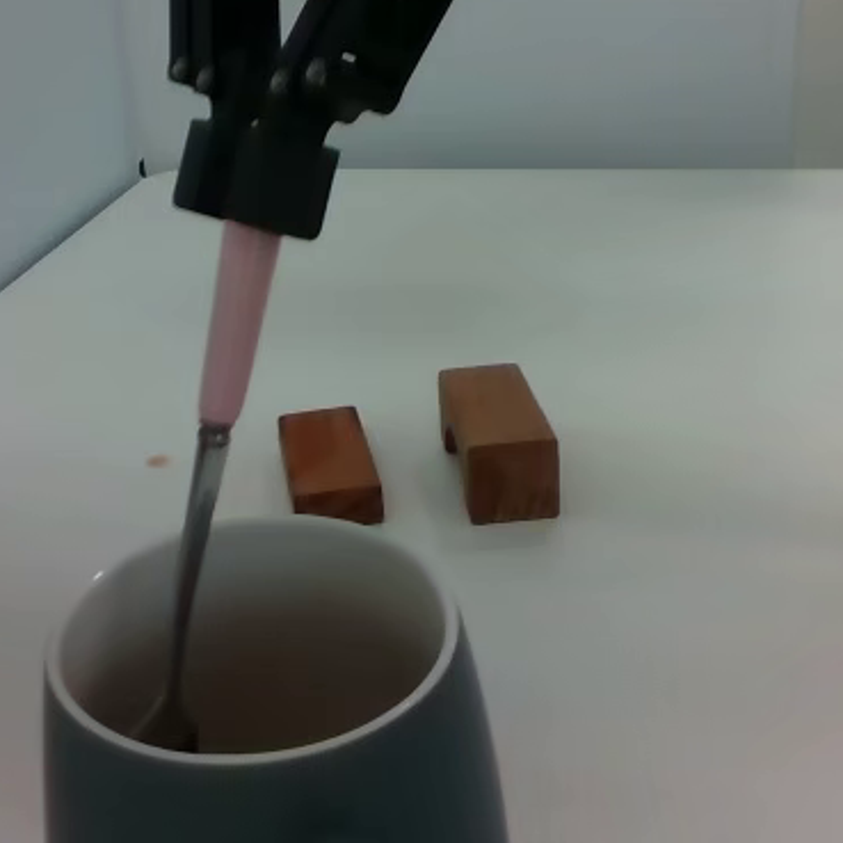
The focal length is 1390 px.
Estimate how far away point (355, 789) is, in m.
0.227
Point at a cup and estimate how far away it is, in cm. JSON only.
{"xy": [336, 707], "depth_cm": 28.4}
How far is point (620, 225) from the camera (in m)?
0.690
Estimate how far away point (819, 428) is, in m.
0.484
